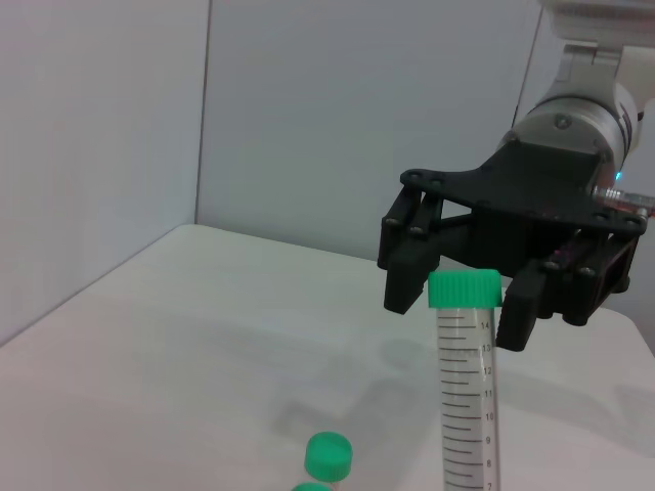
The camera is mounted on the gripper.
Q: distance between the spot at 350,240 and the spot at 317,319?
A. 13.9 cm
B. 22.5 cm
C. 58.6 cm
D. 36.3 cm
B.
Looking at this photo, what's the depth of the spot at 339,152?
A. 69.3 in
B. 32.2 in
B.
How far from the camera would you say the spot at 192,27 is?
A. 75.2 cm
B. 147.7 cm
A.
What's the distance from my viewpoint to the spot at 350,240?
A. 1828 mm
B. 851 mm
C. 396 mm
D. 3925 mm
B.
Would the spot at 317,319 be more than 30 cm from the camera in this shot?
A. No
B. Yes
B.
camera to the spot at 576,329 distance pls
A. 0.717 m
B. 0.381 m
A.
